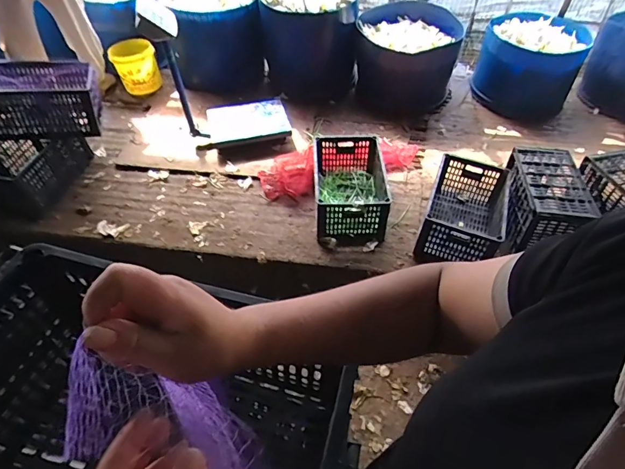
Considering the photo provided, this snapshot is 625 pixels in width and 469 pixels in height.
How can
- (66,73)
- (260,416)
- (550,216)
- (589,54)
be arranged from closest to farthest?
(260,416) → (550,216) → (589,54) → (66,73)

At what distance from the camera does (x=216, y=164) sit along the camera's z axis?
199.8 centimetres

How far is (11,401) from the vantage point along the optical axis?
21.39 inches

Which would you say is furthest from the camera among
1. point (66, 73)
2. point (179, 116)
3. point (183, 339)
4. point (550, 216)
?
point (179, 116)

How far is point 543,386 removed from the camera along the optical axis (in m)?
0.202

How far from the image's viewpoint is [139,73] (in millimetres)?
2306

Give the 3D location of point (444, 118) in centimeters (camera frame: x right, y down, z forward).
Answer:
(70.0, -61.1, 211.8)

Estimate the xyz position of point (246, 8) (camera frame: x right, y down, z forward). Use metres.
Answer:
(-0.345, -1.194, 2.182)

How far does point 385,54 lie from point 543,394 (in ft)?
6.531

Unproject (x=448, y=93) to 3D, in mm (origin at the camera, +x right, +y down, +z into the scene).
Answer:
(742, -764, 2180)

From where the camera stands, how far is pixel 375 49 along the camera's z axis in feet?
6.432

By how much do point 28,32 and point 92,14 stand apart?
0.359 metres

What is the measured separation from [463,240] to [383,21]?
1448 millimetres

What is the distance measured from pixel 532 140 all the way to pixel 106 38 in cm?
230.9

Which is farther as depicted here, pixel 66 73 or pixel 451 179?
pixel 66 73

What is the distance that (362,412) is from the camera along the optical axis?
53.02 inches

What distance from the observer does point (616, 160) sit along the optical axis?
1436 mm

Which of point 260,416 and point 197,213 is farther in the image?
point 197,213

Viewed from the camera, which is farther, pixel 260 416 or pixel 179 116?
pixel 179 116

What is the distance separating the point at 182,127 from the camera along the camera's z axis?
213.6cm

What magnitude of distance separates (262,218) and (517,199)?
102.2cm

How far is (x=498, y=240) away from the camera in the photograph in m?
1.376

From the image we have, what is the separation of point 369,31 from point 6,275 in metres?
2.271
